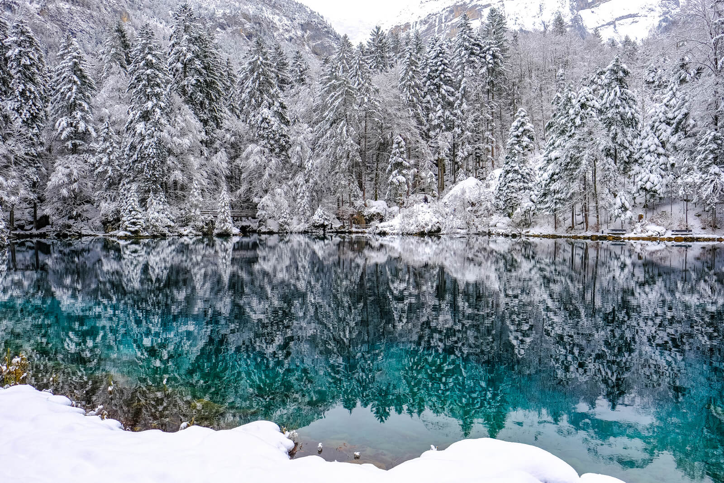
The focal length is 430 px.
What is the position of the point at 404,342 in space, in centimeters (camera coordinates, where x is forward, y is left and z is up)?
(1011, -100, -238)

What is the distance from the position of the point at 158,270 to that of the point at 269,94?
31032 millimetres

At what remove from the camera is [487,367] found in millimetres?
8539

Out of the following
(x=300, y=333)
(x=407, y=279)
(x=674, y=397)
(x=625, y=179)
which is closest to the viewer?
(x=674, y=397)

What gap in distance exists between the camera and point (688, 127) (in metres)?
34.6

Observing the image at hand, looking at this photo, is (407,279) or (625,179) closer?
(407,279)

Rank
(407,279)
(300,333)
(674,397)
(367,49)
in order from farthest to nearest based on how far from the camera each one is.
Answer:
(367,49) > (407,279) > (300,333) > (674,397)

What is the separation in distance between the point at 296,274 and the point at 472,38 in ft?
140

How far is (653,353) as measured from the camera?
902 cm

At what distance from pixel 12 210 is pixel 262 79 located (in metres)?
27.2

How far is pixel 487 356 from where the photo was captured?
908 cm

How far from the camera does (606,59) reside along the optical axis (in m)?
61.7

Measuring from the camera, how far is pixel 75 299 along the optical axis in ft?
49.2

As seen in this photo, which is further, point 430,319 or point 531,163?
point 531,163

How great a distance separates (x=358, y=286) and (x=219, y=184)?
34445 mm

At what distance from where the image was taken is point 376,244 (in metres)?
33.9

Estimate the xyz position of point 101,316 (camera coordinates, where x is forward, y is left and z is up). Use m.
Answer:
(12.80, 7.74, -2.23)

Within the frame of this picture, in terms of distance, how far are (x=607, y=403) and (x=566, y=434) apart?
56.2 inches

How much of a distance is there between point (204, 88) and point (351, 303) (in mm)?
39465

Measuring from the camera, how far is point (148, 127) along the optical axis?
1545 inches

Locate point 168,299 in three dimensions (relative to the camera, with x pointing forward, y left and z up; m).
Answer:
(14.88, 6.69, -2.00)

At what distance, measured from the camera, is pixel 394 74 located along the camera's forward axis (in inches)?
1991
